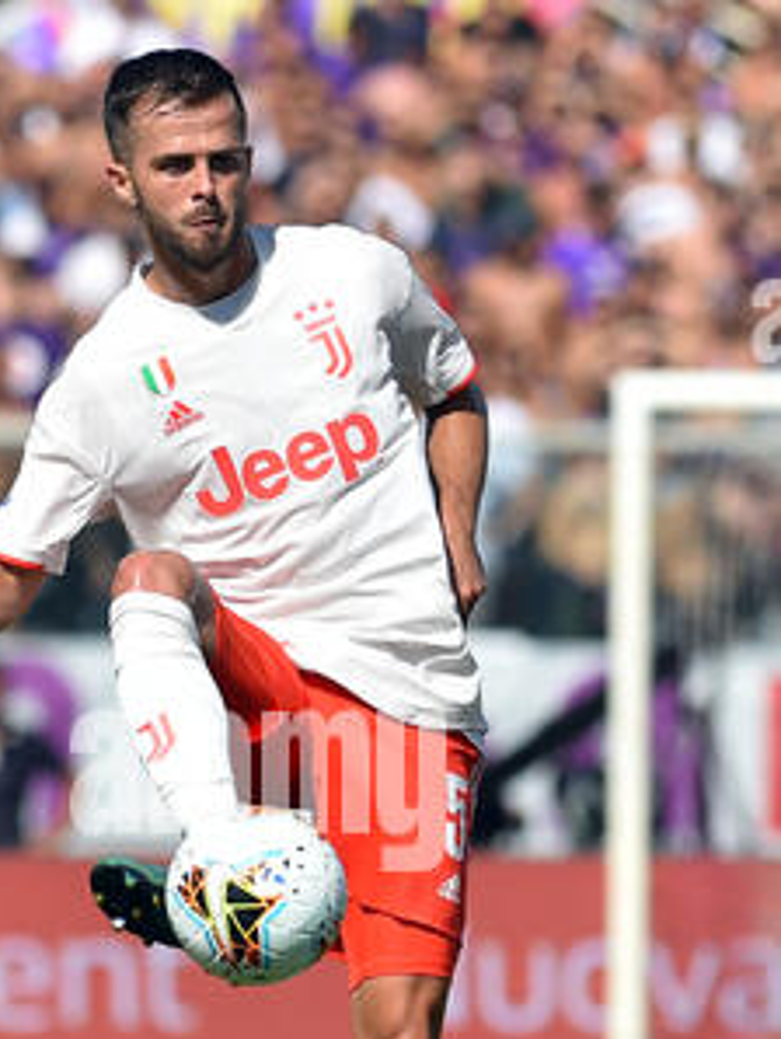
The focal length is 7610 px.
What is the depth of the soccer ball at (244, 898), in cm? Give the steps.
Endpoints: (164, 898), (347, 898)
True size: about 30.4 cm
Apparent size = 347 - 164 = 183 px
Depth = focal length * true size / apparent size = 7610 * 30.4 / 183 = 1264.2 cm
